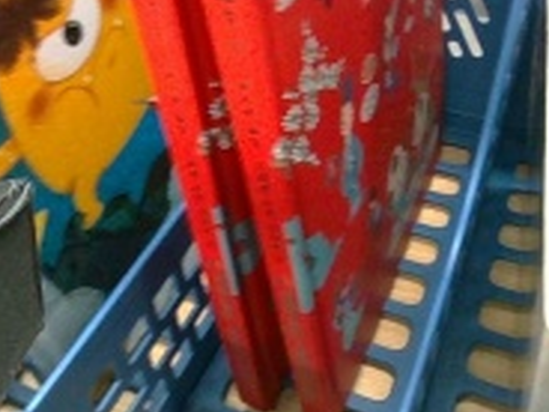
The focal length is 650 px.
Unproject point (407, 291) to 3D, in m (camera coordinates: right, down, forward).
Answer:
(0.058, 0.037, 0.286)

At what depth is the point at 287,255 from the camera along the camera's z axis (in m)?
0.175

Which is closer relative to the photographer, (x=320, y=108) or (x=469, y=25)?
(x=320, y=108)

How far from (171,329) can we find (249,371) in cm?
3.0

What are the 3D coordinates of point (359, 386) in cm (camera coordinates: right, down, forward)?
(3.3, 6.9, 25.5)

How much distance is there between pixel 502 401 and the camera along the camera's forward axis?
244 millimetres

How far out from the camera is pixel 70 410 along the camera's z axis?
17.4 cm

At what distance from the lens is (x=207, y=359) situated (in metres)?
0.257

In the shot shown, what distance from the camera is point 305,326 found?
0.195m

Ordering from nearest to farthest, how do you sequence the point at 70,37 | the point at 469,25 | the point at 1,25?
the point at 1,25
the point at 70,37
the point at 469,25

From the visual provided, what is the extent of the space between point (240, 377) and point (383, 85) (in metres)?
0.114

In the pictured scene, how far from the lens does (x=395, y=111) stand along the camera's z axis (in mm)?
240

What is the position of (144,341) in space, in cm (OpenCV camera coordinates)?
(-4.0, 4.2, 20.4)

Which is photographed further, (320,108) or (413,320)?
(413,320)

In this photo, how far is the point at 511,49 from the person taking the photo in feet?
0.565

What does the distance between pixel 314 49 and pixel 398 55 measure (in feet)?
0.274

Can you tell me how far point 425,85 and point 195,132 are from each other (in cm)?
15.9

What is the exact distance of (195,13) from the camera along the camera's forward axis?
0.457ft

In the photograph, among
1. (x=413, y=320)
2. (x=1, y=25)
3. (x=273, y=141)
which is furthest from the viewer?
(x=413, y=320)

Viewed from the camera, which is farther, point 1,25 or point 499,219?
point 499,219

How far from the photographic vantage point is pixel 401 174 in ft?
0.870

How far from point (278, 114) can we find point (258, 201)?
0.088ft

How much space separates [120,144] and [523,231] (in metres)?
0.189
